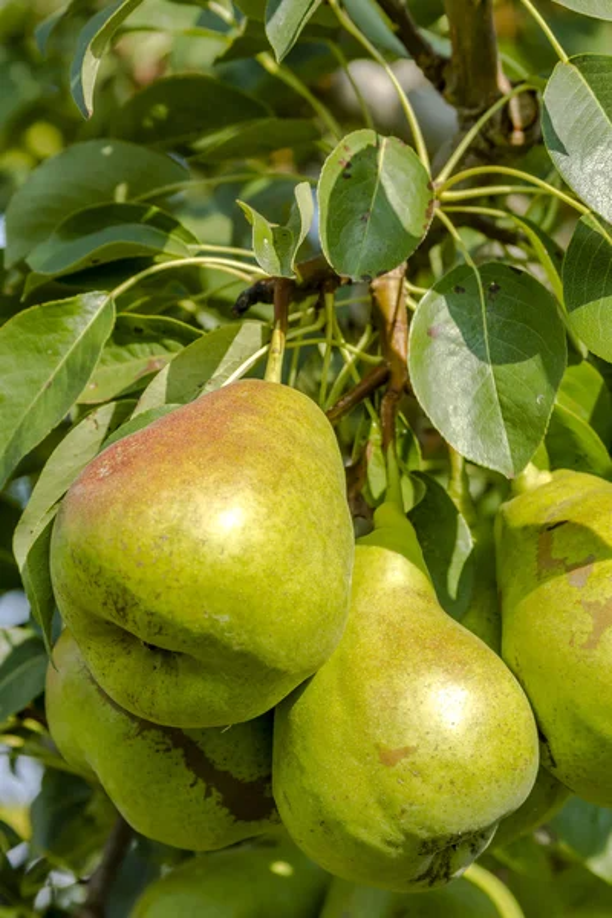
- the thin twig at [358, 392] z distance from camera: 0.532 metres
- lens-to-surface at [608, 657] distance: 0.459 metres
- closest between the green pear at [401, 732] and the brown woody branch at [392, 343]: The green pear
- camera range to the pear stem at [279, 329]: 0.511 metres
- depth reading for the leaf at [488, 363]: 0.501 metres
- distance camera to the surface at [159, 392]: 0.520 metres
- distance from the green pear at [401, 732] to the thin twig at [358, 392]: 0.119 metres
